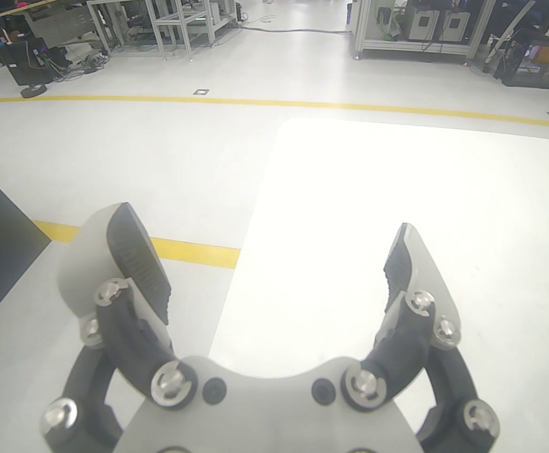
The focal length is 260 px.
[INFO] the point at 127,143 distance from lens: 179 cm
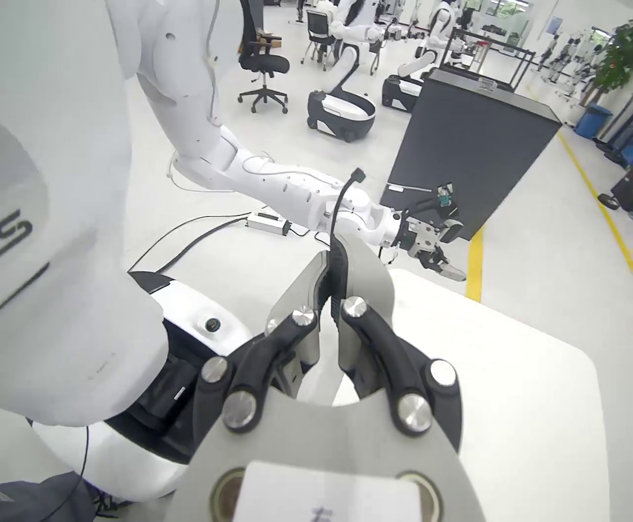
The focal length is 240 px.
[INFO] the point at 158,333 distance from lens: 38 cm
